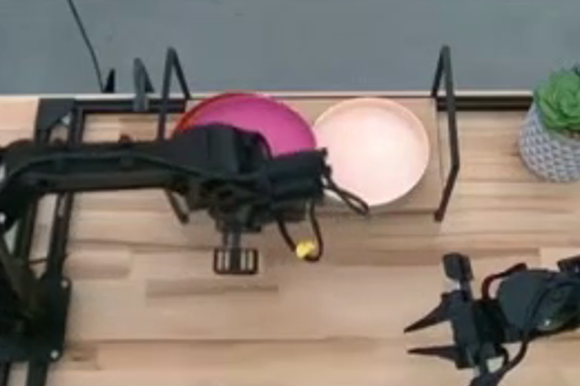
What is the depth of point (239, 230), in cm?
88.7
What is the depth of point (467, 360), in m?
0.846
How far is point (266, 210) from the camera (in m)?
0.856
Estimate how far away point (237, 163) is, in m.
0.716
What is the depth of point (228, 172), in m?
0.704
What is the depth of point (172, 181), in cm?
70.4
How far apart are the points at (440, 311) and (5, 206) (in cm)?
49.8
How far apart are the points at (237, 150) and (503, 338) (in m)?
0.369
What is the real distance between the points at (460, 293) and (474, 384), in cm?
10.8
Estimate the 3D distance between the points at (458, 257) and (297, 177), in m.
0.227
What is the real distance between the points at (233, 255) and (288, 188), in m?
0.147
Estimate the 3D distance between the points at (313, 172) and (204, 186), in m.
0.130
